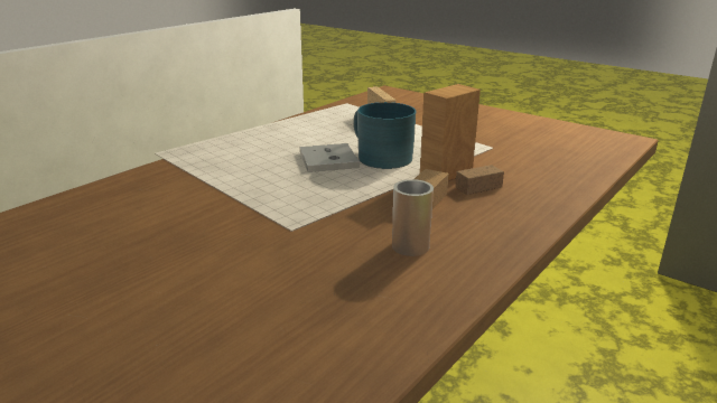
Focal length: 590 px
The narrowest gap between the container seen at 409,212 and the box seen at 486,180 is 15.5 cm.
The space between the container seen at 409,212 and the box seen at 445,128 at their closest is 17.1 cm.
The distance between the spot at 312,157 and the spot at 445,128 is 23.0 cm.
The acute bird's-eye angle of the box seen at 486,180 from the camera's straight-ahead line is 65°.
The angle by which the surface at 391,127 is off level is 90°.
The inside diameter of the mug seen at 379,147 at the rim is 9.0 cm.
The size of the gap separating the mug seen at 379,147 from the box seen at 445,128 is 4.1 cm.
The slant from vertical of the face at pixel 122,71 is 0°.
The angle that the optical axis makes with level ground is 26°.
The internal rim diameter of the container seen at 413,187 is 3.9 cm.
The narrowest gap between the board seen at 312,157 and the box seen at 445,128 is 9.9 cm.
